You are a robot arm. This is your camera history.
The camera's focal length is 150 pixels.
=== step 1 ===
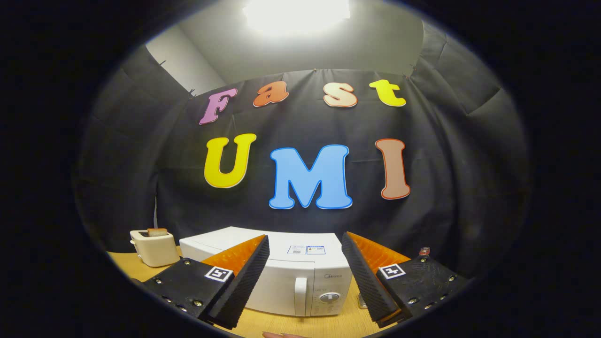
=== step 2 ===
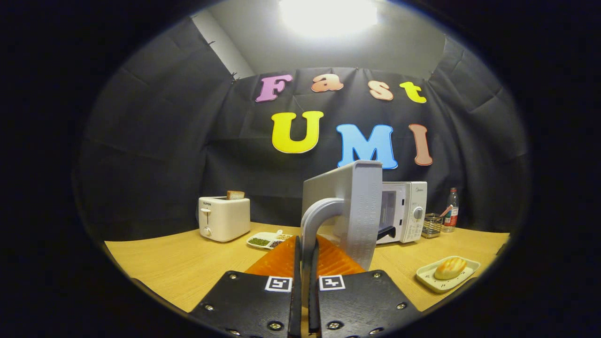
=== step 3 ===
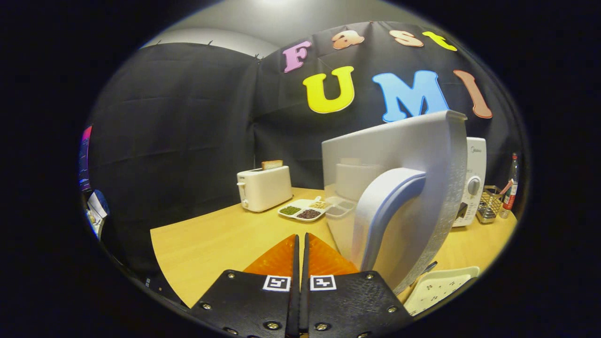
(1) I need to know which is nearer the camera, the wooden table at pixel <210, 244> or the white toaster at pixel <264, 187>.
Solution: The wooden table.
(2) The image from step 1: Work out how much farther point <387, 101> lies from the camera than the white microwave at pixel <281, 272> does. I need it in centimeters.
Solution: ~43.8 cm.
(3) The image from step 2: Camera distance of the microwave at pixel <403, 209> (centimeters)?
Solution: ~41.4 cm.
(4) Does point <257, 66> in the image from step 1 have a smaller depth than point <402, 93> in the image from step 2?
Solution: Nope.
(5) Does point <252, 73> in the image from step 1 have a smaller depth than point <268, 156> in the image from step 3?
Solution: Nope.
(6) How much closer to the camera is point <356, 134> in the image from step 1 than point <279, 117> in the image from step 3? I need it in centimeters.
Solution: 23.6 cm.
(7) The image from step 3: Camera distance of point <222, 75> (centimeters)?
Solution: ~73.2 cm.
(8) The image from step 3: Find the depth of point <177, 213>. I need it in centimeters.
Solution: ~60.9 cm.
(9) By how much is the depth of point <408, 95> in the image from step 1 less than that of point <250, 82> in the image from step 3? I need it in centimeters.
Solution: 24.6 cm.
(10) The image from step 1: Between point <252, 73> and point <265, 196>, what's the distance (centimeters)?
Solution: ~224.0 cm.
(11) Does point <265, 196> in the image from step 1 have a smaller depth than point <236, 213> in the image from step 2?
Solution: Nope.
